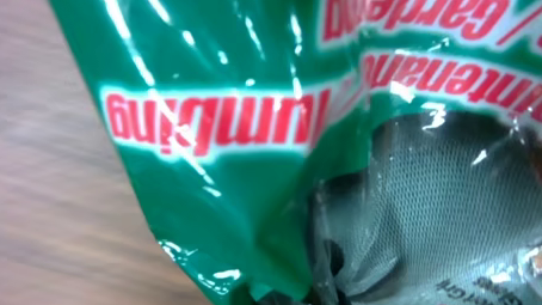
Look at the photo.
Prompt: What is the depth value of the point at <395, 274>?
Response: 9 centimeters

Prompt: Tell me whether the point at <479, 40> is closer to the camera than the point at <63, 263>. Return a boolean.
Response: True

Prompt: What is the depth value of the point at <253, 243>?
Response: 7 centimeters

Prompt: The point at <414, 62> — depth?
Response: 7 centimeters

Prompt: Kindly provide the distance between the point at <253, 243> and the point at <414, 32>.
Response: 5 centimeters

